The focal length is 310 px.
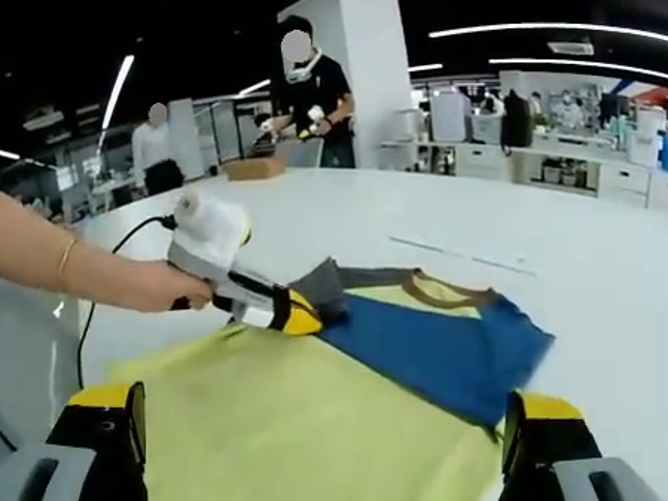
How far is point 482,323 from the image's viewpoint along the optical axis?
0.333 metres

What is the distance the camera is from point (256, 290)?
12.48 inches

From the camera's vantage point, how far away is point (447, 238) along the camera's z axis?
577mm

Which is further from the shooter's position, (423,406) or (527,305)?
(527,305)

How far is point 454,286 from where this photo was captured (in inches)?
16.56

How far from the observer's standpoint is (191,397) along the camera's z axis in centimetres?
26.3

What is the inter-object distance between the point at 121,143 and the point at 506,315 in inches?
248.34

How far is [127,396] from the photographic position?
3.17 inches

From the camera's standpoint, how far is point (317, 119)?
1.673 metres

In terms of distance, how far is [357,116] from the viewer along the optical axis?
2.810 m

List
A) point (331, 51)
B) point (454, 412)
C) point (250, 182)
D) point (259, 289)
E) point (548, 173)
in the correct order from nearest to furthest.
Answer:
point (454, 412), point (259, 289), point (250, 182), point (331, 51), point (548, 173)

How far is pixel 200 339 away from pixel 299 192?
0.793 m

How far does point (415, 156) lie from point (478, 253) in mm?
2719

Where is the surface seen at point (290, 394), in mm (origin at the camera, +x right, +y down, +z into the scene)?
(-38, 132, 264)

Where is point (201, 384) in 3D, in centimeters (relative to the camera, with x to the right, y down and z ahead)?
(-13.2, 13.7, 27.9)

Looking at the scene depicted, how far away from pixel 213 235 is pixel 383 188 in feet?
2.610

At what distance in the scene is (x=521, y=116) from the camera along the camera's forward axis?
1831 millimetres

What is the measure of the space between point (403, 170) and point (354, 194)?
2250 millimetres

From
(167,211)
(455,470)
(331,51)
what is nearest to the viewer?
(455,470)

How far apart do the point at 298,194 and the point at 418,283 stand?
2.338 ft

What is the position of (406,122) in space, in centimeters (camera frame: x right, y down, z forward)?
(65.4, -112.6, 257.7)

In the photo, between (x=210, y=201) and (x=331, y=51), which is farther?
(x=331, y=51)

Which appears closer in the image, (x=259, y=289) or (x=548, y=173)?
(x=259, y=289)
